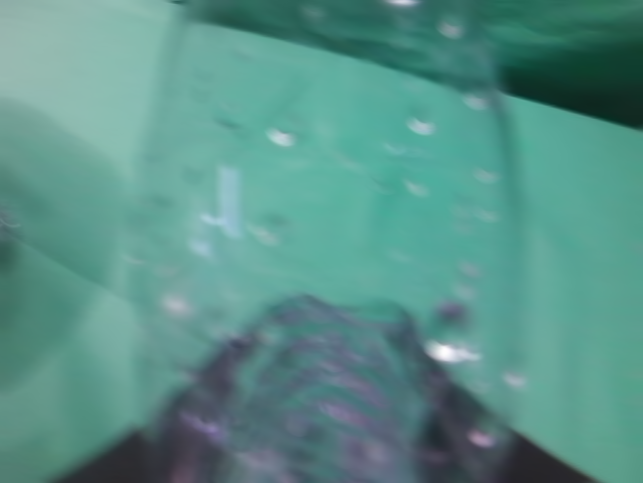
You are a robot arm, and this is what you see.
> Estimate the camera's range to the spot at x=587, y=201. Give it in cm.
41.3
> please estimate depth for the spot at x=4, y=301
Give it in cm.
34.4
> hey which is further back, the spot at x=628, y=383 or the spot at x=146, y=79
spot at x=146, y=79
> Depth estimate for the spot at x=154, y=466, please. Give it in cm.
6.7
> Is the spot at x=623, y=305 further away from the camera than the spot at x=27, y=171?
no
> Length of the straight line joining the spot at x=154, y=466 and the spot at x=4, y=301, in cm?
34.2
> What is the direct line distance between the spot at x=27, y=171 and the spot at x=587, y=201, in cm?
48.0
